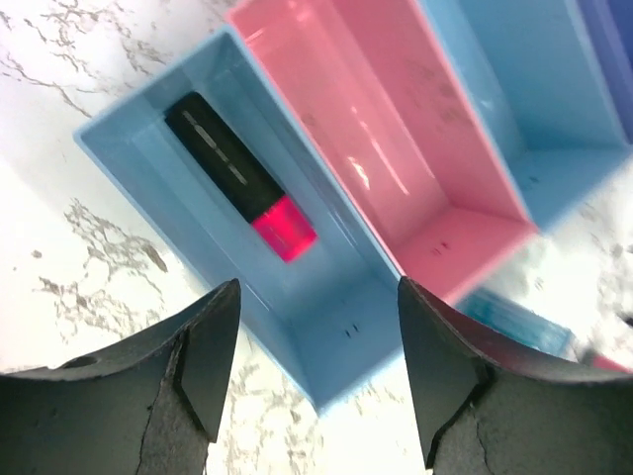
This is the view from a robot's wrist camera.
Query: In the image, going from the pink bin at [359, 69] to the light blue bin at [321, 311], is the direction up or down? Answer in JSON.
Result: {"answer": "down"}
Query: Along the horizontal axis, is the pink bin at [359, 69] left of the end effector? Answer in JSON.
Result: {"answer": false}
